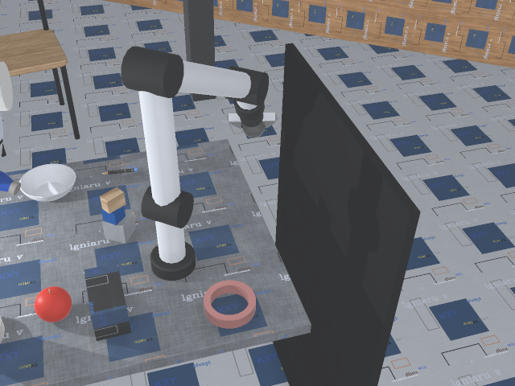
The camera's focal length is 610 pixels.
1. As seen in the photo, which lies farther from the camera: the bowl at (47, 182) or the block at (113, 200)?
The bowl
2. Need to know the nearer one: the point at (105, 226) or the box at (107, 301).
The box at (107, 301)
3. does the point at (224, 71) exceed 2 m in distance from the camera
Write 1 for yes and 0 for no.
0
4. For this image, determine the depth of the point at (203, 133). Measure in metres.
Roughly 3.35 m
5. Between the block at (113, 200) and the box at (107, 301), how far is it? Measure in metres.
Roughly 0.25 m
